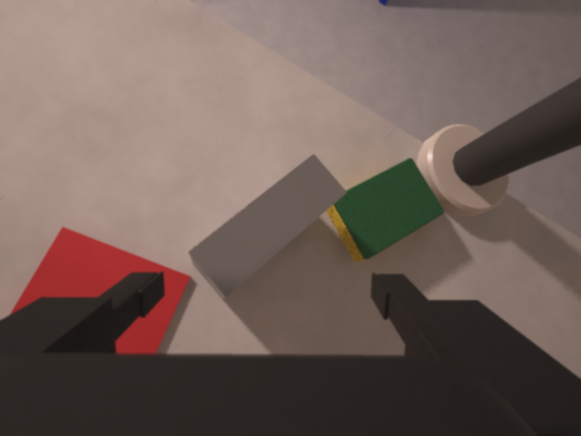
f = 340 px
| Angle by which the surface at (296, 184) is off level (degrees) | 0 |
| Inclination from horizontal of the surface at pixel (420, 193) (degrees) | 0 |
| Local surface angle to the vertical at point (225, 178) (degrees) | 90 |
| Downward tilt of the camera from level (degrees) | 71 |
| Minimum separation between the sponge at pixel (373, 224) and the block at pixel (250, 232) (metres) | 0.01 |
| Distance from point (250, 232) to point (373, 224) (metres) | 0.12 |
